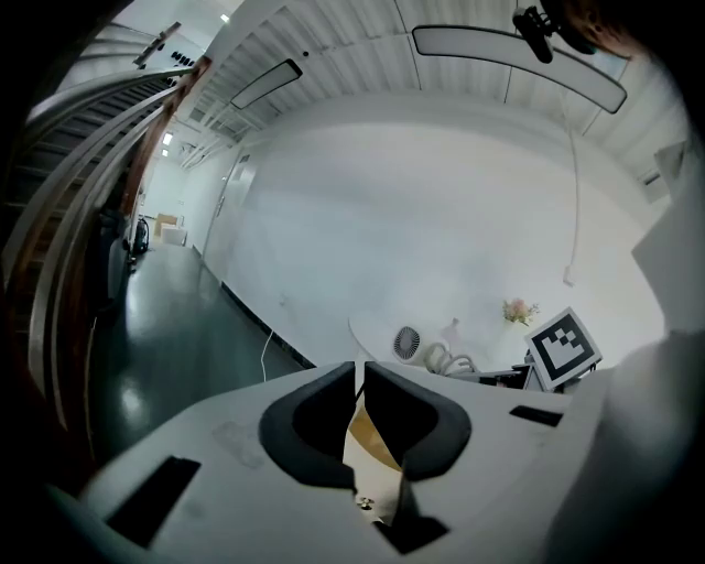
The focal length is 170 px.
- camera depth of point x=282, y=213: 1.36 metres
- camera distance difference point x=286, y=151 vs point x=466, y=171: 0.66 metres
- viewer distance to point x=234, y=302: 1.61 metres
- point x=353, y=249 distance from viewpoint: 1.06 metres
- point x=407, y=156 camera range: 0.94 metres
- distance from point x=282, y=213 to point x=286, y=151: 0.79 metres
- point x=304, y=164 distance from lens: 1.31 metres
